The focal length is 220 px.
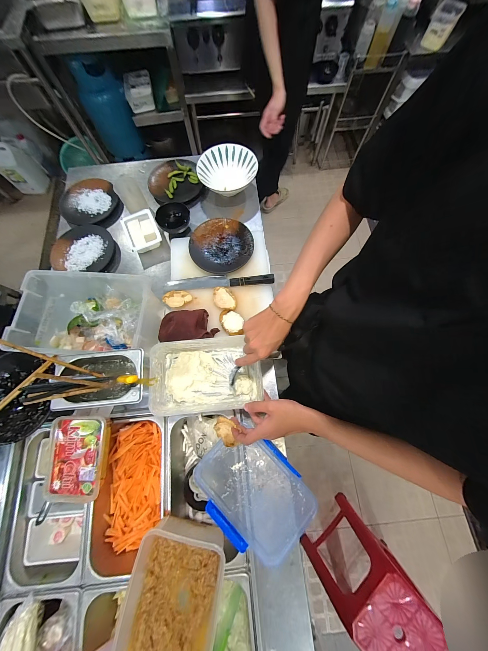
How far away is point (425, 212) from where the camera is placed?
361 mm

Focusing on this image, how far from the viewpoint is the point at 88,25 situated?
0.98 metres

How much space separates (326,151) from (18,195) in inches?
96.32

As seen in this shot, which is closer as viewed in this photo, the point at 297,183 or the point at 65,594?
the point at 65,594

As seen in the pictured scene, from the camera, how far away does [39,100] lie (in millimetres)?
1179

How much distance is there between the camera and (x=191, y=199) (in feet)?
2.45

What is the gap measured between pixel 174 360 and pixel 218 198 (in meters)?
0.57

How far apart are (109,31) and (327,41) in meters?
1.10

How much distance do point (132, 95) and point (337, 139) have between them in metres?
1.40

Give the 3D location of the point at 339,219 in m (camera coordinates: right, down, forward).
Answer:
(0.162, -0.179, 0.367)

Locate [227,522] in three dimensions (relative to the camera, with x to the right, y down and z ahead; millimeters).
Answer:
(-35, 422, 463)

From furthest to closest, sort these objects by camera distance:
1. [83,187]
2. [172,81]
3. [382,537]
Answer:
[172,81] > [382,537] > [83,187]

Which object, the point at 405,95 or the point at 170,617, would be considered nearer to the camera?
the point at 170,617

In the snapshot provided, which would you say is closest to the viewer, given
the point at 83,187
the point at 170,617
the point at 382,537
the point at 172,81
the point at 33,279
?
the point at 170,617

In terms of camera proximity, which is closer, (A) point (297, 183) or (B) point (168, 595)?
(B) point (168, 595)

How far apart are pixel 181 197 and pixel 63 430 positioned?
747 mm

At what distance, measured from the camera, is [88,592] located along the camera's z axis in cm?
45.2

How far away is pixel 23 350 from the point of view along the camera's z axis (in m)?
0.39

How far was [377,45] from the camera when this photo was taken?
1.17 m

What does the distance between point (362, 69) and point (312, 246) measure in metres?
1.70

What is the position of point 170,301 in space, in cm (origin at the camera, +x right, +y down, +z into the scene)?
(-21.6, -6.9, 63.1)

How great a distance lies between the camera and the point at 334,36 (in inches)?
45.00

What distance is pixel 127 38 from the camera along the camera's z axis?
3.371 ft
